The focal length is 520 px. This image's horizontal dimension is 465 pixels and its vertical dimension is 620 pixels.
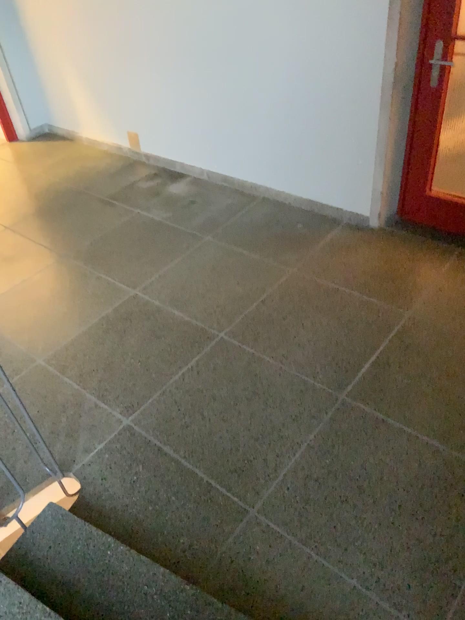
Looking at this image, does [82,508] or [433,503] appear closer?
[433,503]

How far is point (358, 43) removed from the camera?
2.76 meters

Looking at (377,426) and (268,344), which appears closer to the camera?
(377,426)

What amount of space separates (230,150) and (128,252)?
1099 mm

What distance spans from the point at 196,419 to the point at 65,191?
265cm

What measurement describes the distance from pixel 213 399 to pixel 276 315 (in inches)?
25.3

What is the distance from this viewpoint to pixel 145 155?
4453 millimetres

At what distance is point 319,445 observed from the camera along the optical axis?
7.11ft

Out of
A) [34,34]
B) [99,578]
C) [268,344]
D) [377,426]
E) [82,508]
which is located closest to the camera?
[99,578]

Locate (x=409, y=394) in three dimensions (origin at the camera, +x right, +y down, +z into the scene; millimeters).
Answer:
(796, 409, 2309)

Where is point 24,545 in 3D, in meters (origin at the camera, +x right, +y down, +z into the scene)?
(-0.73, 0.85, 1.82)

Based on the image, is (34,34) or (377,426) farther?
(34,34)

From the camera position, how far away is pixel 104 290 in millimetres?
3146

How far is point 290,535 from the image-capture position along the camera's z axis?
188cm

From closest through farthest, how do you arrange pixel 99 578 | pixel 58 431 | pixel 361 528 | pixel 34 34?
pixel 99 578 → pixel 361 528 → pixel 58 431 → pixel 34 34

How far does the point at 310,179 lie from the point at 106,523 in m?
2.46

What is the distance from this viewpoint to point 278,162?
11.7ft

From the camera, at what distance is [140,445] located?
2256 millimetres

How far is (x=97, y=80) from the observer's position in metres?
4.34

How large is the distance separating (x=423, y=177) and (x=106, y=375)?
216 cm

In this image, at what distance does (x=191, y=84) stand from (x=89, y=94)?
130cm

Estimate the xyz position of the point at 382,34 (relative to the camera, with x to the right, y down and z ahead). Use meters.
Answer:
(0.78, -1.38, 2.65)

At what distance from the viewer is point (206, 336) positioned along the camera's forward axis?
274 cm
